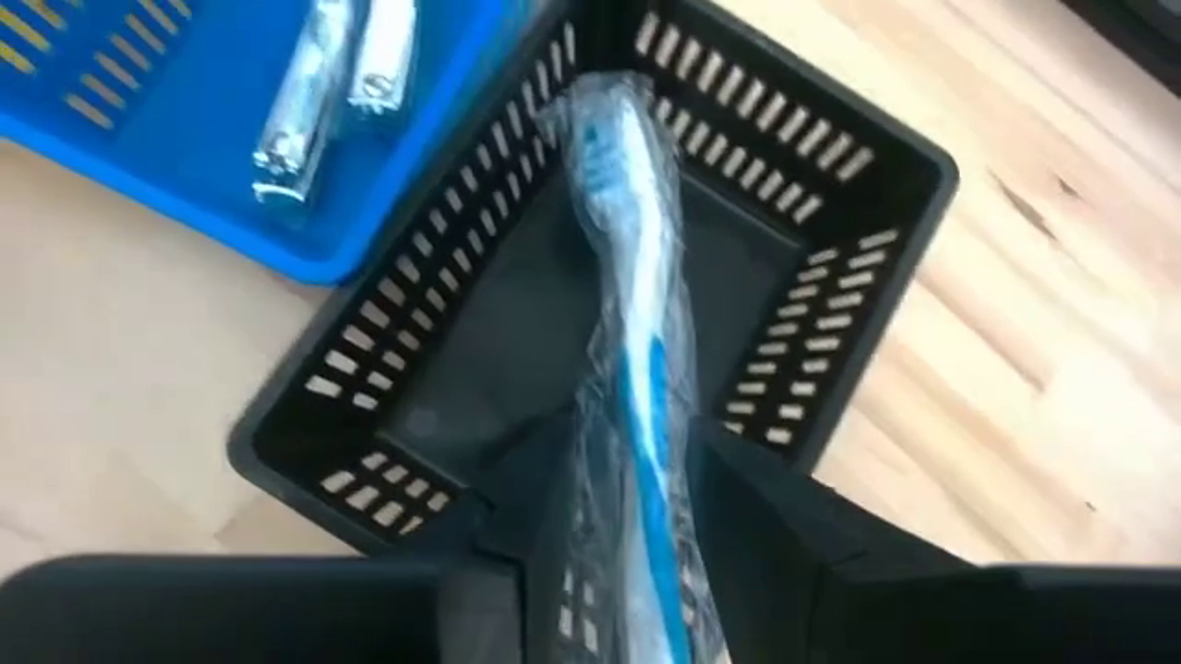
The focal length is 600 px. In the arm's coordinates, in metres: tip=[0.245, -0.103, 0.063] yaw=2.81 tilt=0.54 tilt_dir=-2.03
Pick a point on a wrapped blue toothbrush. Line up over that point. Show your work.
Wrapped blue toothbrush: pixel (628, 351)
Going straight down, the gripper lands at: (628, 439)
Gap right in the picture: about 0.000 m
Gap up in the picture: about 0.020 m
Picture right, in the arm's axes = (cos(yaw), sin(yaw)) = (cos(2.81), sin(2.81)) = (-0.946, 0.326)
Picture up, in the arm's axes = (-sin(yaw), cos(yaw)) = (-0.326, -0.946)
Move = gap right * picture right + gap up * picture up = 0.000 * (-0.946, 0.326) + 0.020 * (-0.326, -0.946) = (-0.007, -0.019) m
Target = tip + move = (0.245, -0.103) + (-0.007, -0.019) = (0.238, -0.122) m
Length of the move = sqrt((-0.007)^2 + (-0.019)^2) = 0.02025 m
Lined up before moving (within 0.02 m)? 0.02025 >= 0.02, so no
